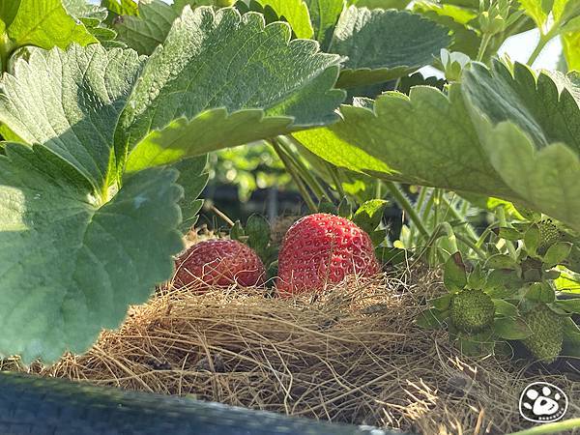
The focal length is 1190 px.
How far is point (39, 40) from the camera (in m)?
0.41
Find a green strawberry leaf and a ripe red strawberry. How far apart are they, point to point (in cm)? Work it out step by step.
Green strawberry leaf: at (228, 86), depth ≈ 36.7 cm
Ripe red strawberry: at (323, 253), depth ≈ 39.8 cm
Gap in the image plane ≈ 6.0 cm
Depth gap = 39.8 - 36.7 = 3.1 cm
Straight-line distance = √(gap in the image plane² + depth gap²) = √(6.0² + 3.1²) = 6.8 cm
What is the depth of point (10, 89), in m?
0.35
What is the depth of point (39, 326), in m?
0.31
